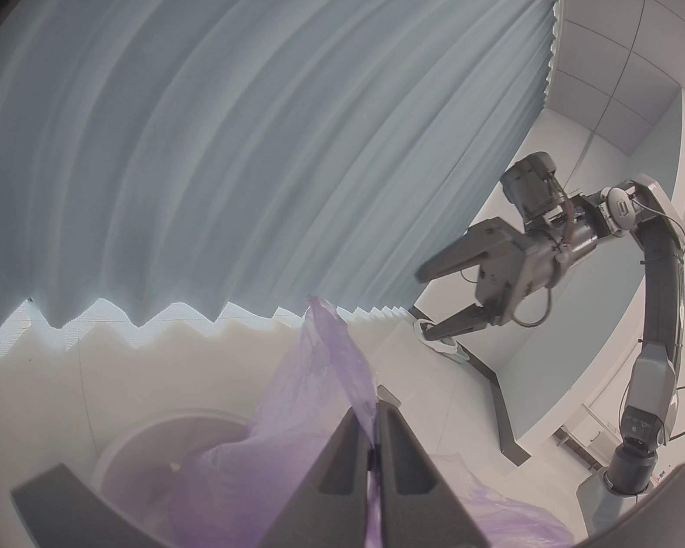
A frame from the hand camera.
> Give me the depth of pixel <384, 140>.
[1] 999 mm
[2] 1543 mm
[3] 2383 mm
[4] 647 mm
[4] 647 mm
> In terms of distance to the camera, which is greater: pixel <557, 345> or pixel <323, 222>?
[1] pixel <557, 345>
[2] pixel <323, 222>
[1] pixel <557, 345>
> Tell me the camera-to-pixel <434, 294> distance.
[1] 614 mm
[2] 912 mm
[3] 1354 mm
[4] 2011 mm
[4] 2011 mm
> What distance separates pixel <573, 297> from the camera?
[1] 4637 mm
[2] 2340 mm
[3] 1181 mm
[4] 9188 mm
[3] 1181 mm
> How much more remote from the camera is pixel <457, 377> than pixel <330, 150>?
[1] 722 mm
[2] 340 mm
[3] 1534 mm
[1] 722 mm
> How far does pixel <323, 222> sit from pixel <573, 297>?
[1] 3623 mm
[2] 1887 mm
[2] 1887 mm
